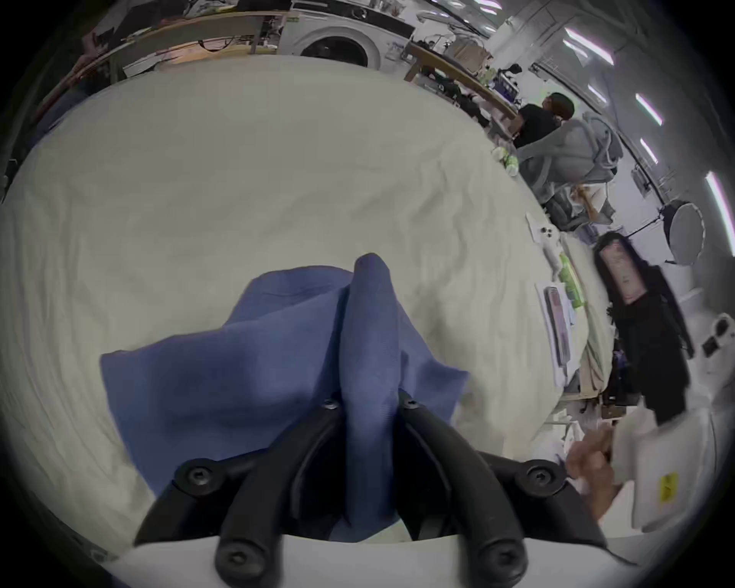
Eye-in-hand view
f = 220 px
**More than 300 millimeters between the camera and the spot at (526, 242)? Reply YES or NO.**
YES

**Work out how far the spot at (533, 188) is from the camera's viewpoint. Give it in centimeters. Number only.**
87.0

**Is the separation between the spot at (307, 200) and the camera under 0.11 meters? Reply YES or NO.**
NO

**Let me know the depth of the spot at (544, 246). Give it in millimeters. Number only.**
427

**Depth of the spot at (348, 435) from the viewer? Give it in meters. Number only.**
0.081

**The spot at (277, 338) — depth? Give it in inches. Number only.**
4.5

